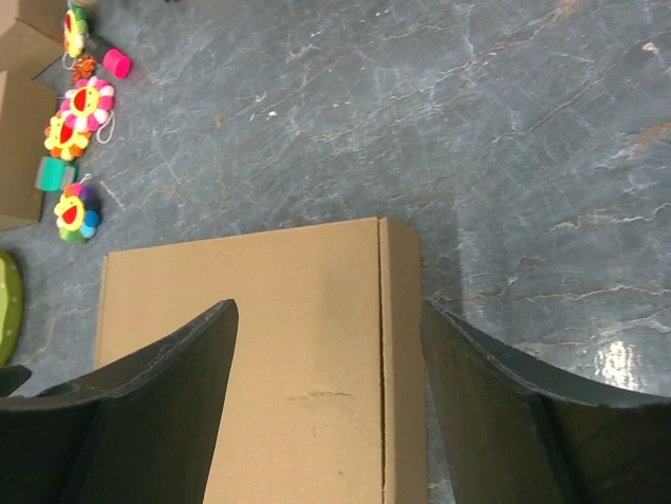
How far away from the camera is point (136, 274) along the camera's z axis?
326 mm

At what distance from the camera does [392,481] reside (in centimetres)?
20.6

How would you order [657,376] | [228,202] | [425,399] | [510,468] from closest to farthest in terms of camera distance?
[510,468] → [657,376] → [425,399] → [228,202]

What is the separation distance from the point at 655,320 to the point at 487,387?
184 mm

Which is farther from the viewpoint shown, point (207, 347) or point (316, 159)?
point (316, 159)

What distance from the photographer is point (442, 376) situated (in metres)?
0.120

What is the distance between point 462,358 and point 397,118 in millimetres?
235

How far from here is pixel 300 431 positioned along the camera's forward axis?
0.769 ft

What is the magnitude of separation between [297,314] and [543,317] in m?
0.143

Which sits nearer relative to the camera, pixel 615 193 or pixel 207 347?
pixel 207 347

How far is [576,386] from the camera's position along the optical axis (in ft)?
0.245

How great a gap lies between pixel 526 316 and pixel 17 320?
58.7 cm

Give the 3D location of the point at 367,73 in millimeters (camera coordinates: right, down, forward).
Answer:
(25, -139, 320)

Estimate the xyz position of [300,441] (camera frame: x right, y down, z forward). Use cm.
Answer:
(-2.0, 10.8, 23.4)

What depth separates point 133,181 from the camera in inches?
17.66

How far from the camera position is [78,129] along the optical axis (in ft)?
1.605

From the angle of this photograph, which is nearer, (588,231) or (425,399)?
(588,231)

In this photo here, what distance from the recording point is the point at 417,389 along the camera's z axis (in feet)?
0.809

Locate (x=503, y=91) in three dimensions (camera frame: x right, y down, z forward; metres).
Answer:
(0.109, -0.104, 0.267)

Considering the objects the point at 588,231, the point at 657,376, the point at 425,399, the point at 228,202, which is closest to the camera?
the point at 657,376

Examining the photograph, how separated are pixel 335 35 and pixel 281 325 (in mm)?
244

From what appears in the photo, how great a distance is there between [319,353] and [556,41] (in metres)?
0.239

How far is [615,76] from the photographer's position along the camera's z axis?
23.7 cm
